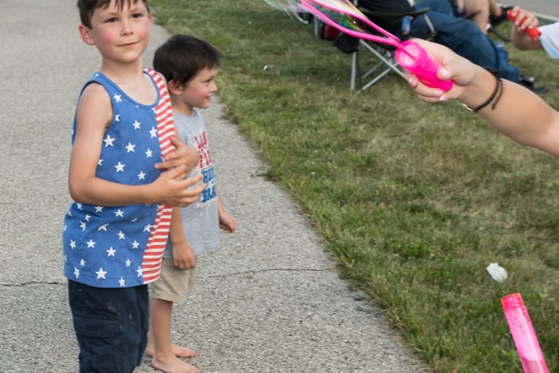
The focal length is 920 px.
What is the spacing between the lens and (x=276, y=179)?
238 inches

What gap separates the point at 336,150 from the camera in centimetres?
652

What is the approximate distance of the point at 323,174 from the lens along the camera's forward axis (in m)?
6.01

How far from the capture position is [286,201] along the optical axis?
5.68 meters

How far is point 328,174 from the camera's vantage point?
6.00m

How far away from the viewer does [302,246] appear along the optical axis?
5.01m

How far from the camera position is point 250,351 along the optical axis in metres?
3.88

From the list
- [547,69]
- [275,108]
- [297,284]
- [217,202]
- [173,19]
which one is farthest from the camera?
[173,19]

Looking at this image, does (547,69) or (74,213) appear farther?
(547,69)

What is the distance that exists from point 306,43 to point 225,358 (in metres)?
6.96

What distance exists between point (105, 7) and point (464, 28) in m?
5.74

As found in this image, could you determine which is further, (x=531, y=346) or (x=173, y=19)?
(x=173, y=19)

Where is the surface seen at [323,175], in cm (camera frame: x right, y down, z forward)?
(28, -7, 598)

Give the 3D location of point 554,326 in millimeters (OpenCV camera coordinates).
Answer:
(1211, 627, 4279)

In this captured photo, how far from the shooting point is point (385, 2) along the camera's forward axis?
330 inches

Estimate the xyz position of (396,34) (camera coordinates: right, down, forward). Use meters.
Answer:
(1.05, -1.38, 8.59)

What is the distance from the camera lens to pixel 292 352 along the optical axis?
12.8 feet

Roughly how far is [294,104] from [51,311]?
4.02 m

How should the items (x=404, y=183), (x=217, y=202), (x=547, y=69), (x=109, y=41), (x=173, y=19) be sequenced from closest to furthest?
(x=109, y=41) → (x=217, y=202) → (x=404, y=183) → (x=547, y=69) → (x=173, y=19)

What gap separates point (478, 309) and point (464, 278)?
0.35 metres

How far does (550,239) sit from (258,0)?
28.3 ft

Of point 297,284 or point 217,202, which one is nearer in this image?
point 217,202

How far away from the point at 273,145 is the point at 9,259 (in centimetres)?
248
